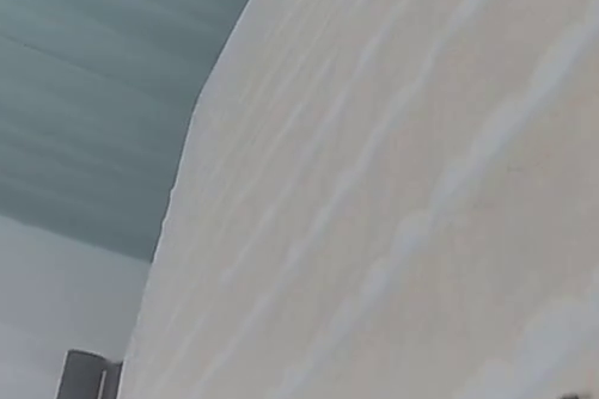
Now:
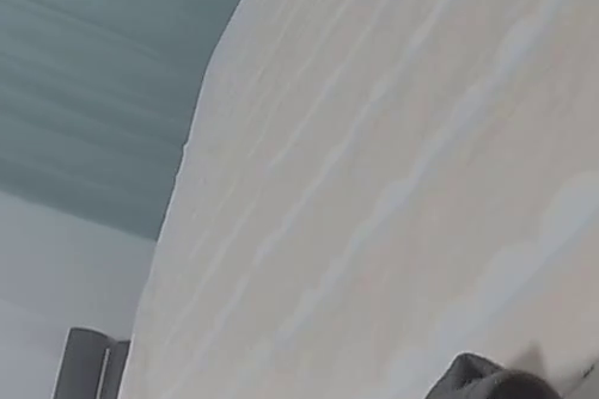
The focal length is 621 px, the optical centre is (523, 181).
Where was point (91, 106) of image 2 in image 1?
[87, 136]
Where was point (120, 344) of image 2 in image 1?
[114, 366]
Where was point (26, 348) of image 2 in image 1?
[31, 368]
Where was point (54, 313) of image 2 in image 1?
[53, 336]
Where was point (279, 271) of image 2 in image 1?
[222, 396]
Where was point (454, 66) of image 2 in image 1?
[337, 276]
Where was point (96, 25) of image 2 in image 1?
[90, 59]
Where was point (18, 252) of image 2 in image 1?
[18, 275]
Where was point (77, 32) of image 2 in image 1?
[71, 66]
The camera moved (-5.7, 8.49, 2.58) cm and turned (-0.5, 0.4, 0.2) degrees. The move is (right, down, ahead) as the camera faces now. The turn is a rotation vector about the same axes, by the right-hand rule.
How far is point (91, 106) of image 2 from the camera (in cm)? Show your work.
In image 1: (87, 136)
Lens distortion: too large to triangulate
Depth by eye ~ 180.7 cm
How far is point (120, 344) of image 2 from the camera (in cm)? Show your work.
In image 1: (114, 366)
Lens distortion: too large to triangulate
Depth by eye ~ 207.2 cm
